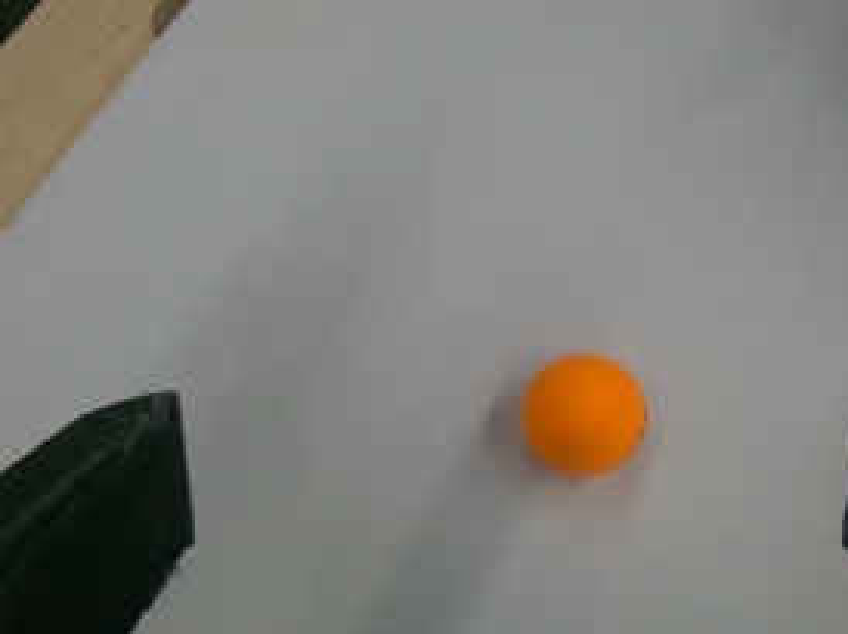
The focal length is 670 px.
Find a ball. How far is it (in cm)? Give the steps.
Pixel: (586, 412)
Endpoints: (521, 415), (645, 415)
Size in the image = 645 - 521 = 124 px
Real size ≈ 3.9 cm
Distance from the camera = focal length * real size / size in the image = 670 * 3.9 / 124 = 21.1 cm
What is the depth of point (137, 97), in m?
0.312
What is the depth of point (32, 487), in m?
0.064
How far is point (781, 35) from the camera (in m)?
0.310
